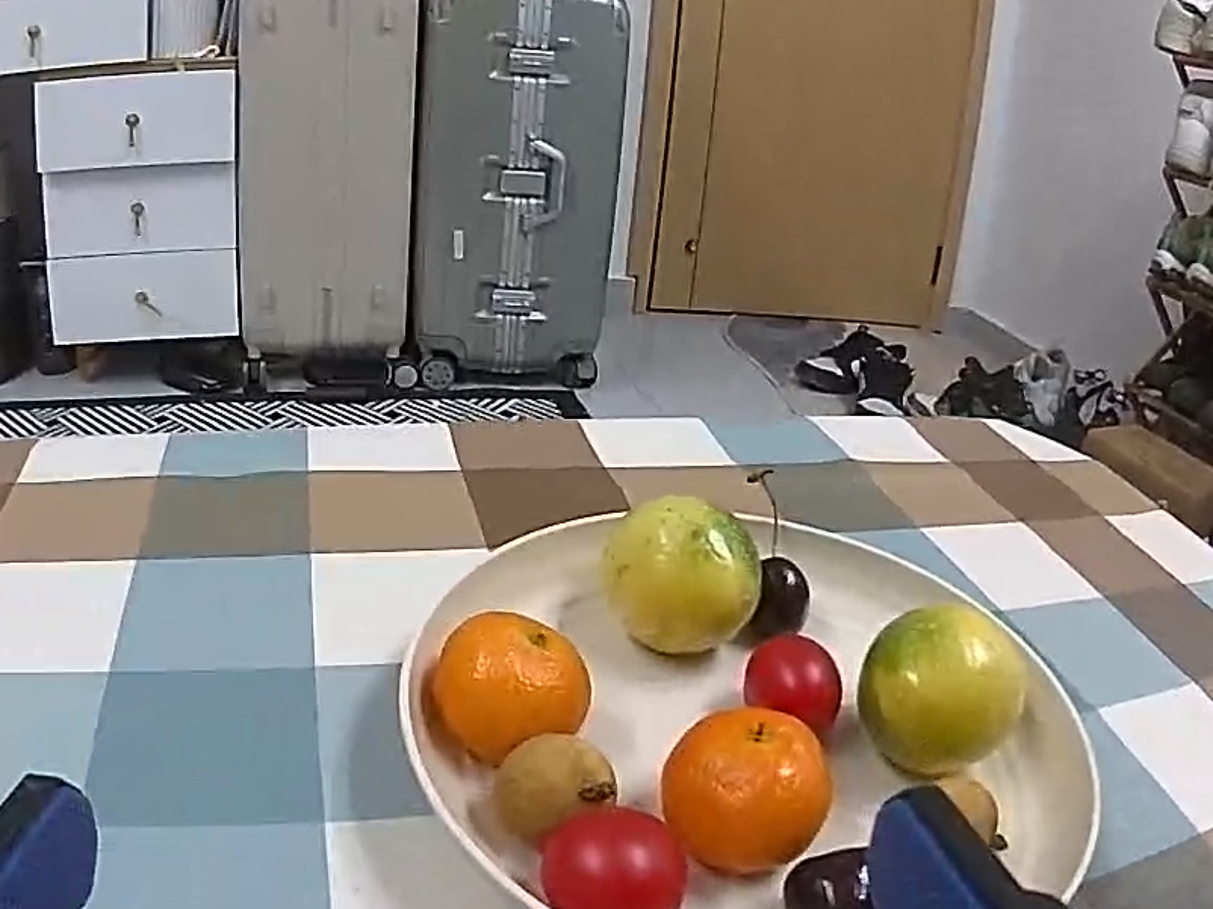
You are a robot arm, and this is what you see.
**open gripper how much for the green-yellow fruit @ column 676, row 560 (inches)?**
About 2.4in.

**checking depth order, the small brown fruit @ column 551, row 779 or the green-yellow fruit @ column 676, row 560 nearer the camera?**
The small brown fruit.

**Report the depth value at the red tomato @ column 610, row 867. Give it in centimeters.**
About 23.6cm.

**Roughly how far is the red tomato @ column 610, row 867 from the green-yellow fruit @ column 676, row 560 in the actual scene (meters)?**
About 0.136m.

